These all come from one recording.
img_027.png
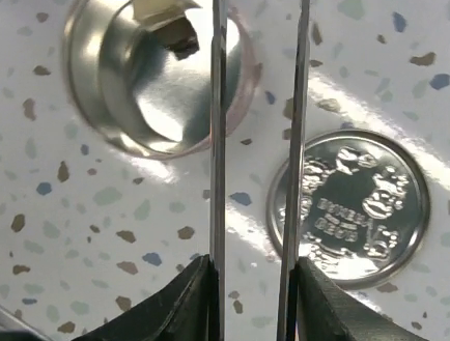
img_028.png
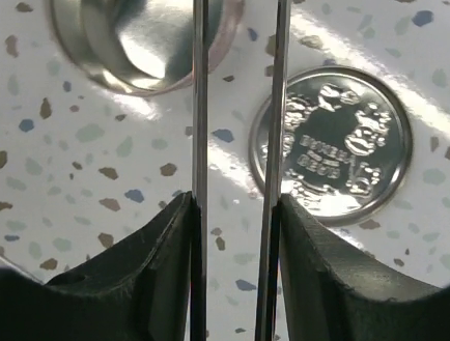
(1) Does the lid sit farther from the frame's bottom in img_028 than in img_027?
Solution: Yes
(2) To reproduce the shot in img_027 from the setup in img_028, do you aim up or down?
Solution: Up
